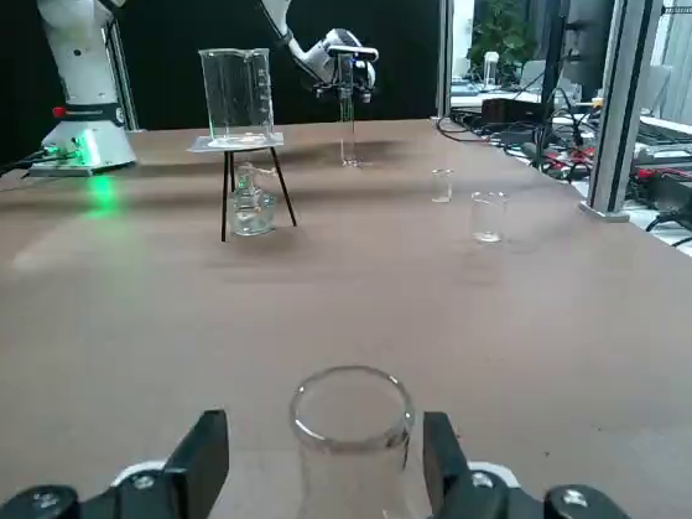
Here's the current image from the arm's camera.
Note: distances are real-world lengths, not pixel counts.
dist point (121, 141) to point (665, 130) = 1.478 m
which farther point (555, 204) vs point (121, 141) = point (121, 141)
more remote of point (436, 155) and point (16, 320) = point (436, 155)
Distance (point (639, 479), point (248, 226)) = 0.550 m
